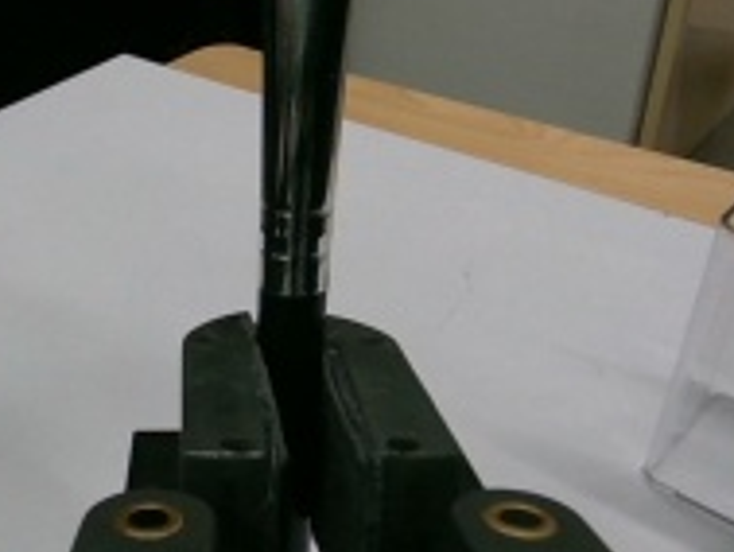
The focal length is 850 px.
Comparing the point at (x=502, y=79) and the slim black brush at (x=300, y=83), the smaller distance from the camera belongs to the slim black brush at (x=300, y=83).
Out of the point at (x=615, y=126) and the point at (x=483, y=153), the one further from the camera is the point at (x=615, y=126).
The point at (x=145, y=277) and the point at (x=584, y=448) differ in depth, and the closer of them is the point at (x=584, y=448).
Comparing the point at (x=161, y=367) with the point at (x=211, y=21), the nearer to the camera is the point at (x=161, y=367).
